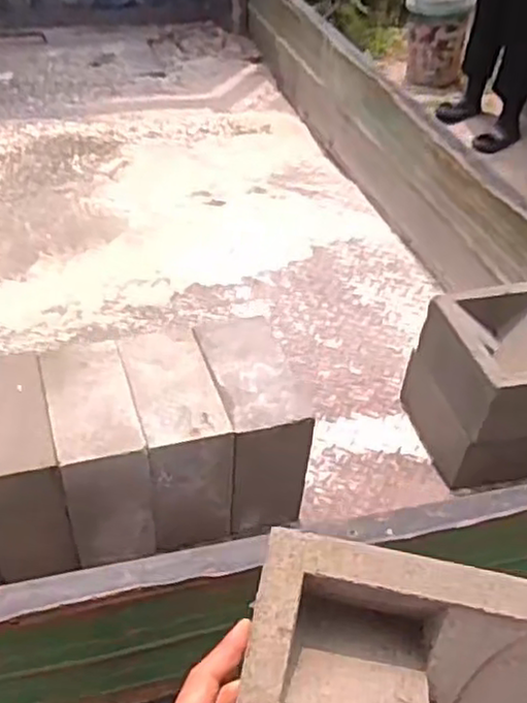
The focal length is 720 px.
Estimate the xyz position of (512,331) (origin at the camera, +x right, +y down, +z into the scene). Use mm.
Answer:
(341, -16, 1037)

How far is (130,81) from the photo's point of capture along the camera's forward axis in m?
2.143

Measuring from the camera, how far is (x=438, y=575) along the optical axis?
0.365 meters

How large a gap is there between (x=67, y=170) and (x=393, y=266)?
2.618 ft

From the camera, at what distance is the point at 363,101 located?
5.443 ft

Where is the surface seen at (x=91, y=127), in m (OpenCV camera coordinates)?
(-0.436, -0.534, 1.903)

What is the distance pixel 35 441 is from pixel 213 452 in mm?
200

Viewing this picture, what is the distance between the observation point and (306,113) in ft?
6.635

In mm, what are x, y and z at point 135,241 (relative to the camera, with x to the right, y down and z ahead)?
(-266, -211, 1523)

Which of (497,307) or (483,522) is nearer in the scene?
(483,522)

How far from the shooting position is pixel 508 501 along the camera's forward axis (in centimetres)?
71.7

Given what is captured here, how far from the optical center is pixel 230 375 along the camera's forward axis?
0.883 meters

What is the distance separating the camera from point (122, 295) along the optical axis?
1401 mm

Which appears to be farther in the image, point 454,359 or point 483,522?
point 454,359

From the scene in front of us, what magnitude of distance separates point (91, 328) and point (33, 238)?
11.89 inches

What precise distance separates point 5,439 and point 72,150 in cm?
118.8

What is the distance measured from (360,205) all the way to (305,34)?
1.727ft

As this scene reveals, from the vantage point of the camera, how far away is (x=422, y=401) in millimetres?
1078

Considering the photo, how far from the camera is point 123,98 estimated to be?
2.060 m

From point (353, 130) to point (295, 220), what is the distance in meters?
0.289
